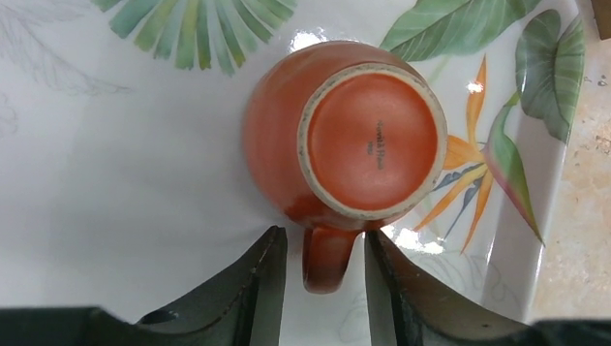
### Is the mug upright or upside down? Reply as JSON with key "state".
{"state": "upside down"}

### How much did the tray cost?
Can't tell from the photo.

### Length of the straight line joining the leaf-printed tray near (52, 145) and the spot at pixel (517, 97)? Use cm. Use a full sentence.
The distance from the leaf-printed tray near (52, 145) to the spot at pixel (517, 97) is 17.2 cm.

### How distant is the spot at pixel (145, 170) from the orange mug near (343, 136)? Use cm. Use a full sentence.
Going straight from the orange mug near (343, 136) to the spot at pixel (145, 170) covers 8.1 cm.

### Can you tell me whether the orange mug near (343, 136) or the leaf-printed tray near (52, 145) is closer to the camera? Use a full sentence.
Looking at the orange mug near (343, 136) and the leaf-printed tray near (52, 145), what sits nearer the lens is the orange mug.

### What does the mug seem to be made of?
Glazed ceramic

